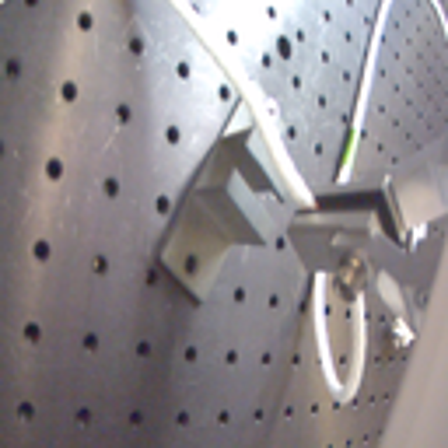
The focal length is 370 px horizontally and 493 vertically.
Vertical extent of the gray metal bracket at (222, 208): 2.8 cm.
